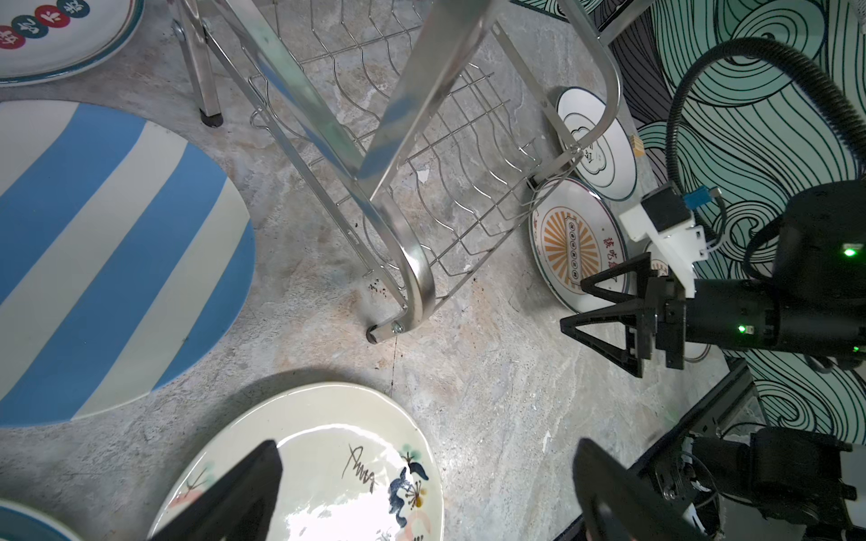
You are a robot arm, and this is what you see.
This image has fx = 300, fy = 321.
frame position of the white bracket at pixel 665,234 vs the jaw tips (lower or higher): higher
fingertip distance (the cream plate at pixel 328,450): 7.2 in
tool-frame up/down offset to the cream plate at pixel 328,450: 5.2 in down
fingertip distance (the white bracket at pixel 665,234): 11.1 in
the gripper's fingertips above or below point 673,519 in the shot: above
